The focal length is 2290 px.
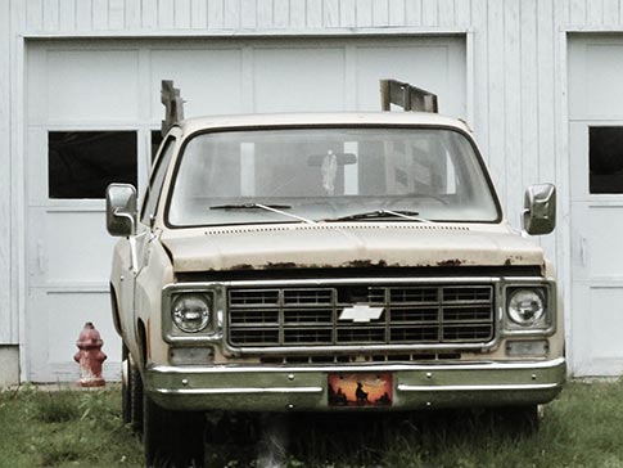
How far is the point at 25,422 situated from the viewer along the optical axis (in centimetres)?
1195

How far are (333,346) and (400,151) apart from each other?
52.5 inches

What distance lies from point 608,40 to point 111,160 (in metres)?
3.10

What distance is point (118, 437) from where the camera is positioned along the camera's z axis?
445 inches

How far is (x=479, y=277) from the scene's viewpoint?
9047 millimetres

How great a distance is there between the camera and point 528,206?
994cm

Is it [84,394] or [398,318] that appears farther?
[84,394]

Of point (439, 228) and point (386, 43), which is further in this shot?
point (386, 43)

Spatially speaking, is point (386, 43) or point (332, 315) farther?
point (386, 43)

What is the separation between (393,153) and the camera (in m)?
10.1

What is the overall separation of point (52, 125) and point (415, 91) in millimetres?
3391

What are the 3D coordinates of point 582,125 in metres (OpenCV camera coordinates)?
(1.64, -0.66, 13.81)

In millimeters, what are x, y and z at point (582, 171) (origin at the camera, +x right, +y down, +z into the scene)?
(1641, -378, 13847)

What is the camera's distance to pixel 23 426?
11.8 m

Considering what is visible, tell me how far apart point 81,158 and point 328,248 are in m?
5.33

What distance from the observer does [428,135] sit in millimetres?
10150

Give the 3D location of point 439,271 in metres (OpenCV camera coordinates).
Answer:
(0.51, 0.15, 9.05)

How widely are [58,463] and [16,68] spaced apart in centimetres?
380

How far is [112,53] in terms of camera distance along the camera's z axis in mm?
14032

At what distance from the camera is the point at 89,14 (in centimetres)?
1385

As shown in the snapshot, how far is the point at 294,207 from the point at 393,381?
1158 mm
